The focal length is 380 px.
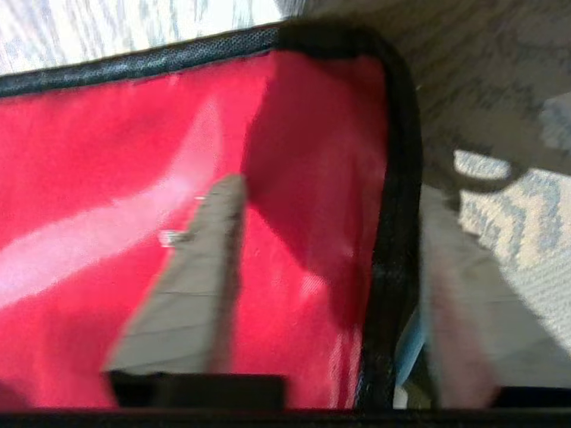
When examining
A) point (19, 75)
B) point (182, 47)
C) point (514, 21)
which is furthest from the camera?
point (19, 75)

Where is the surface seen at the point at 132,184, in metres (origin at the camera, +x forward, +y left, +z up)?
(0.174, 0.069, 0.013)

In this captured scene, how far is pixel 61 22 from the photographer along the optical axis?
16.4 centimetres

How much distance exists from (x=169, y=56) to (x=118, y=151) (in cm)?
5.0

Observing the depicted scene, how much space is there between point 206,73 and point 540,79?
0.112m

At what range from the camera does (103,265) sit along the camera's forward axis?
0.191 meters

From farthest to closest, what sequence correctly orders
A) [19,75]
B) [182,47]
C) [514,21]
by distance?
[19,75]
[182,47]
[514,21]

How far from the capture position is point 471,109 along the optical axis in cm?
12.9

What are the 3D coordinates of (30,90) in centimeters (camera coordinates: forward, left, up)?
(18.5, 12.2, 5.9)

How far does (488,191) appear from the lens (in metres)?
0.148

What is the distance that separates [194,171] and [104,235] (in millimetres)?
69

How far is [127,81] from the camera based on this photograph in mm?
160

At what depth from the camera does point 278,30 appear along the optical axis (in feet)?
0.419

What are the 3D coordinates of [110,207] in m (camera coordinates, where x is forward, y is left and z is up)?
(0.184, 0.083, 0.003)

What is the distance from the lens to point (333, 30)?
12.1 centimetres

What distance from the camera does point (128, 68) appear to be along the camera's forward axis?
0.158 metres

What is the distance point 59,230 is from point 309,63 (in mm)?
157

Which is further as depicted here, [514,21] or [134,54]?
[134,54]

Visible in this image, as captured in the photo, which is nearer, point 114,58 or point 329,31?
point 329,31

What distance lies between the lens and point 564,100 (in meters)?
0.119

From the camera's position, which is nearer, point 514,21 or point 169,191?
point 514,21

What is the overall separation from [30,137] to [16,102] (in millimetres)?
18

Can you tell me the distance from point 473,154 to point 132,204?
0.145 metres
